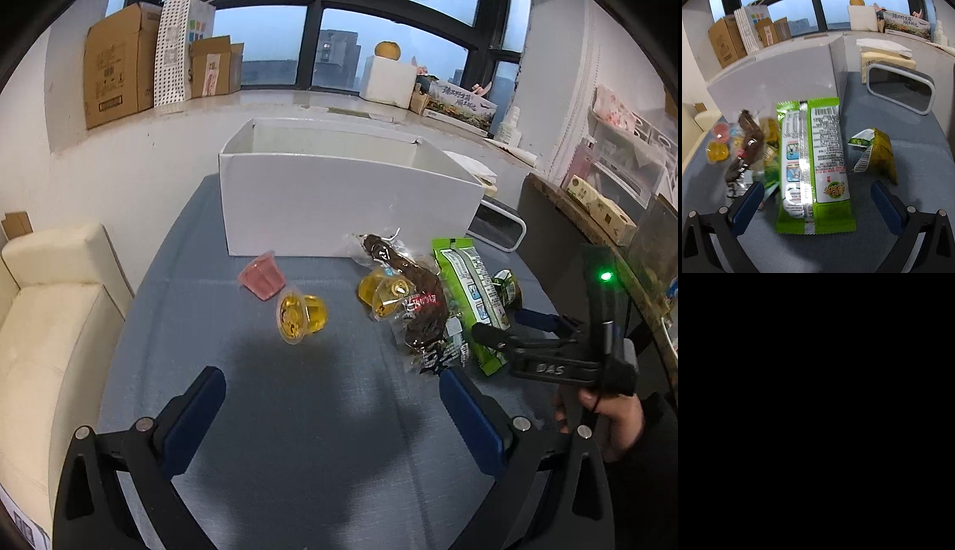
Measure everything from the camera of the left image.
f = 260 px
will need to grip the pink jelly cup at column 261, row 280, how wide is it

Just about 0.037 m.

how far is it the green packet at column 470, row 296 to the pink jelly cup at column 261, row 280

I get 0.203 m.

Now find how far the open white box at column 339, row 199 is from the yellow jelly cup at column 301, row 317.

I get 0.120 m.

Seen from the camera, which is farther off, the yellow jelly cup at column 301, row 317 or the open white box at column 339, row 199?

The open white box sits farther back.

